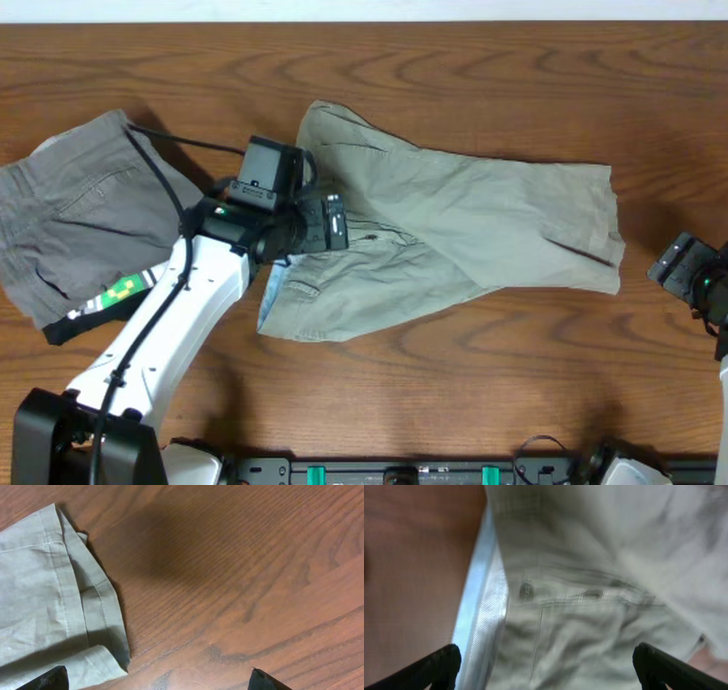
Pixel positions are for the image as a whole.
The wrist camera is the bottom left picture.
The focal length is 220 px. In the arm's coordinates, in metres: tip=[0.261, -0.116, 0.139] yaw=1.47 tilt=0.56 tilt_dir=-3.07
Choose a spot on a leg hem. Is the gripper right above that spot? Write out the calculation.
Leg hem: pixel (68, 586)
Where the gripper would land: (173, 653)
Error right in the image: about -0.126 m
Error up in the image: about 0.078 m
Image right, in the arm's axes = (cos(yaw), sin(yaw)) = (cos(1.47), sin(1.47)) = (0.101, 0.995)
Image up, in the arm's axes = (-sin(yaw), cos(yaw)) = (-0.995, 0.101)
Move = error right * image right + error up * image up = -0.126 * (0.101, 0.995) + 0.078 * (-0.995, 0.101) = (-0.090, -0.117) m
Goal = tip + move = (0.261, -0.116) + (-0.090, -0.117) = (0.171, -0.233) m
Distance to move = sqrt((-0.090)^2 + (-0.117)^2) = 0.148 m
Lined up (within 0.02 m)? 0.148 >= 0.02, so no
